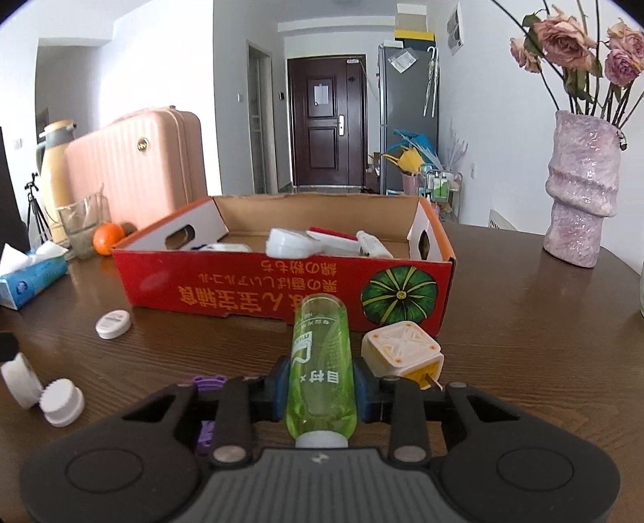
straight-line distance the red cardboard box at (279,286) to the surface at (385,275) (centimeters) = 8.3
the cream cube plug distance from viewpoint (centimeters) = 17.9
the green translucent bottle depth (from camera) (centimeters) = 12.2
